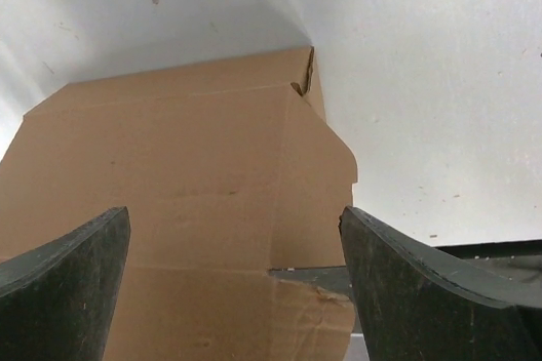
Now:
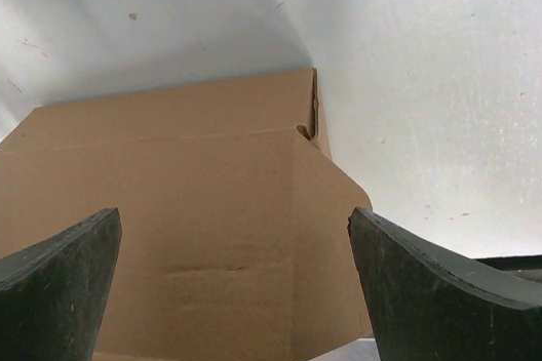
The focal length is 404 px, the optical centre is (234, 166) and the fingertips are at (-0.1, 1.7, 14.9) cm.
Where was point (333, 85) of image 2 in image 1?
[330, 65]
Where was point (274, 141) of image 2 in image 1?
[271, 94]
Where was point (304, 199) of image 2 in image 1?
[293, 140]
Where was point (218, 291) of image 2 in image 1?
[210, 211]
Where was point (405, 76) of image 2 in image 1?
[394, 56]
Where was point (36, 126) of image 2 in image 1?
[65, 96]
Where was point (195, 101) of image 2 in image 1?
[207, 75]
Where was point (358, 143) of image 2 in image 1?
[354, 122]
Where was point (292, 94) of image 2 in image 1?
[290, 63]
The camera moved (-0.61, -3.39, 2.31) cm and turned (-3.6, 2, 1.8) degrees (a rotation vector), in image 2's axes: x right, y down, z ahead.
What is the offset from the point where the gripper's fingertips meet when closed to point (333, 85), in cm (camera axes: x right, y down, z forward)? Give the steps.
Match in image 1: (330, 65)
Lens distortion: small
Corrected for the turn = (330, 65) rotated by (3.6, -2, -1.8) degrees = (313, 36)
Shift in y = 36 - 85 = -49 px
Pixels from centre = 36 - 166 = -130 px
Depth = (focal length * move down - pixels from centre * move ahead) / shift = (404 * (-3.39) - (-130) * 2.31) / (-49) = (-1369.56 - (-300.3)) / (-49) = -1069.26 / (-49) = 21.8 cm
Right of the camera = (x - centre x) * depth / focal length = (333 - 234) * 21.8 / 404 = 5.3 cm
Down from the camera = (y - centre y) * depth / focal length = (85 - 166) * 21.8 / 404 = -4.4 cm
From the fingertips = (right, down, depth) - fingertips = (5.3, -4.4, 21.8) - (-0.1, 1.7, 14.9) = (5.4, -6.1, 6.9) cm
Would the fingertips close on that exact spot? no
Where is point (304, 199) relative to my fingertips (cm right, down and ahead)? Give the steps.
Match in image 1: (293, 140)
Lens distortion: small
Corrected for the turn = (293, 140) rotated by (3.6, -2, -1.8) degrees = (278, 113)
Shift in y = 113 - 199 = -86 px
Pixels from centre = 113 - 166 = -53 px
Depth = (focal length * move down - pixels from centre * move ahead) / shift = (404 * (-3.39) - (-53) * 2.31) / (-86) = (-1369.56 - (-122.43)) / (-86) = -1247.13 / (-86) = 14.5 cm
Right of the camera = (x - centre x) * depth / focal length = (304 - 234) * 14.5 / 404 = 2.5 cm
Down from the camera = (y - centre y) * depth / focal length = (199 - 166) * 14.5 / 404 = 1.2 cm
From the fingertips = (right, down, depth) - fingertips = (2.5, 1.2, 14.5) - (-0.1, 1.7, 14.9) = (2.6, -0.5, -0.4) cm
Would the fingertips close on that exact spot? maybe
